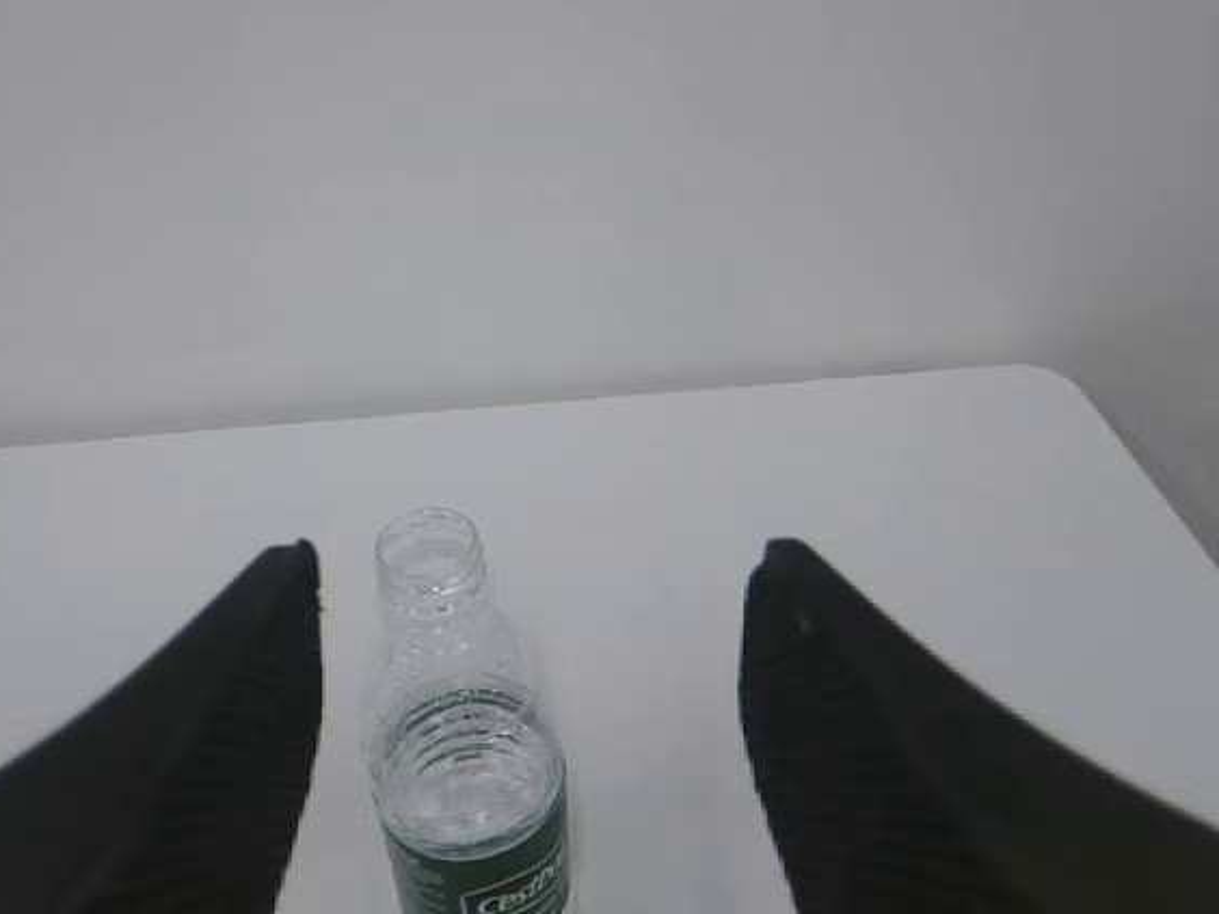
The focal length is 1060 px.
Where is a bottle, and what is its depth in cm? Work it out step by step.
Pixel: (457, 742)
Edge pixels: (377, 710), (543, 710)
Span in the image = 543 − 377 = 166 px
True span ≈ 4.9 cm
Depth = focal length × true span ÷ span in the image = 1060 × 4.9 ÷ 166 = 31.3 cm
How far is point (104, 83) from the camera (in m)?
0.515
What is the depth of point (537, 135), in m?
0.536
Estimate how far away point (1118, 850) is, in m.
0.066
